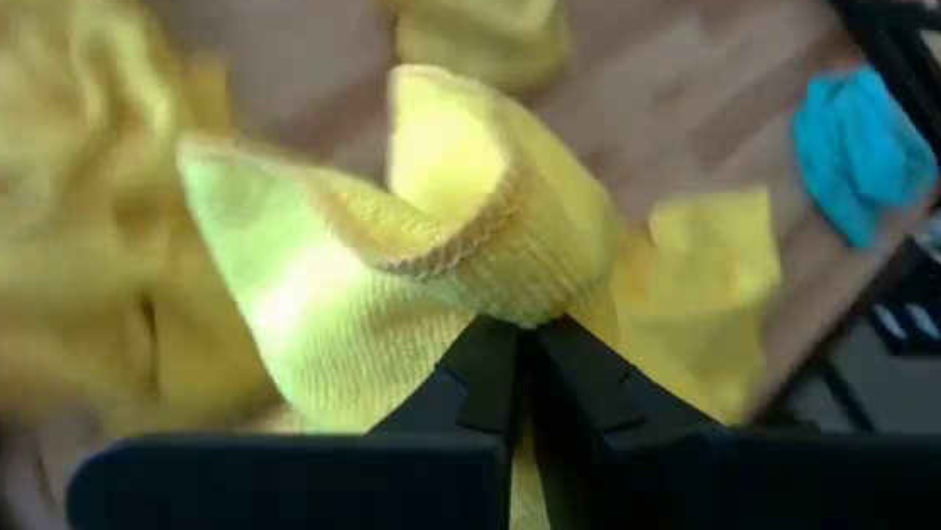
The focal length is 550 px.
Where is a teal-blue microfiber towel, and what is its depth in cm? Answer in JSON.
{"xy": [869, 168], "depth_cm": 51.7}
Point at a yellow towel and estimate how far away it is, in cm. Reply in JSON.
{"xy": [83, 317], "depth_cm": 24.7}
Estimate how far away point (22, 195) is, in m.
0.232
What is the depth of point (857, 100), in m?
0.533
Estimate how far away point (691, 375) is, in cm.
42.6
